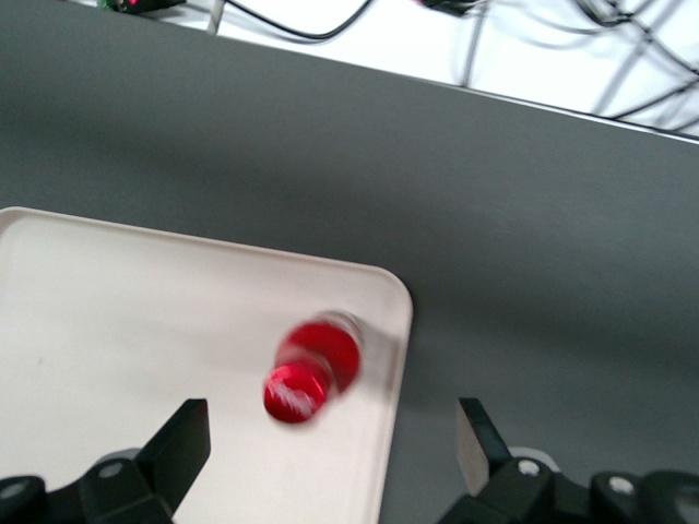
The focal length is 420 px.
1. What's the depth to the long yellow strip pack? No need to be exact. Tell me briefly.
This photo doesn't show any long yellow strip pack.
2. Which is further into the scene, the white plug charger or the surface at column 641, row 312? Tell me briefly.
This photo doesn't show any white plug charger.
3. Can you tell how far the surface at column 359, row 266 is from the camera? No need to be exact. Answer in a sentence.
The distance between the camera and the surface at column 359, row 266 comes out to 0.36 m.
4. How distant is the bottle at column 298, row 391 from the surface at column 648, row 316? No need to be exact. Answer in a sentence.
The straight-line distance between the surface at column 648, row 316 and the bottle at column 298, row 391 is 0.32 m.
